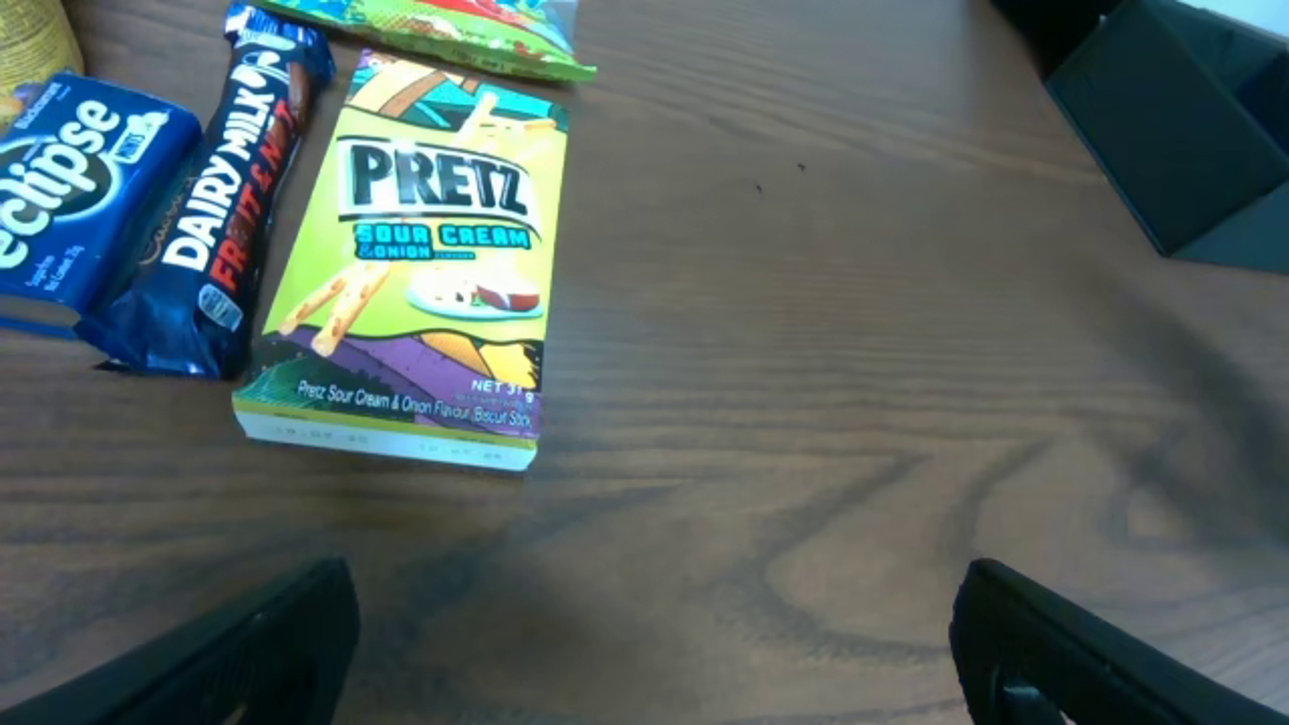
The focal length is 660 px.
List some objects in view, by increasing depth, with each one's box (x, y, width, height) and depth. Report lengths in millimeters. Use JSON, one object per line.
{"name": "blue Eclipse pack", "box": [77, 2, 257, 377], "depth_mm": 168}
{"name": "blue Eclipse pack", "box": [0, 75, 201, 261], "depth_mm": 179}
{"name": "black box", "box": [1047, 0, 242, 272], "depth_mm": 424}

